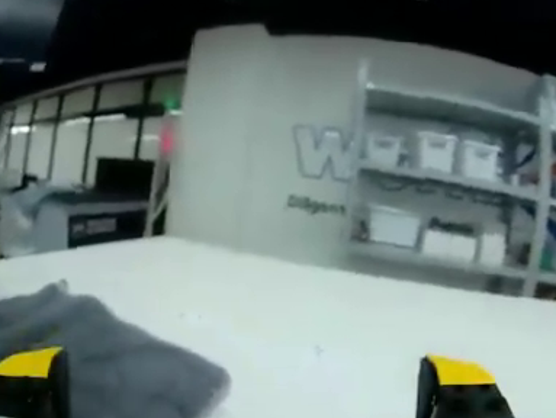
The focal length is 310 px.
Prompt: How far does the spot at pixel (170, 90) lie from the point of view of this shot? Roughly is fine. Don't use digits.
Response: Twelve feet.

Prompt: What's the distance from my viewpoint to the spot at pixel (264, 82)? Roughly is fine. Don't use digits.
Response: Nine feet.

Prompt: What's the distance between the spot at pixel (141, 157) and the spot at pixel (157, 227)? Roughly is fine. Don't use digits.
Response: Four feet.

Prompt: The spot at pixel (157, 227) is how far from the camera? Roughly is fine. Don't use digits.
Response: Nine feet.

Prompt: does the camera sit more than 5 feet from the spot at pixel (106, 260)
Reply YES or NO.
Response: NO.

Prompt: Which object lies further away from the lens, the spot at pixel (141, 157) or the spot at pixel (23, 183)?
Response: The spot at pixel (141, 157).

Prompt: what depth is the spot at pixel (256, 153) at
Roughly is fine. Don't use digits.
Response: Nine feet.

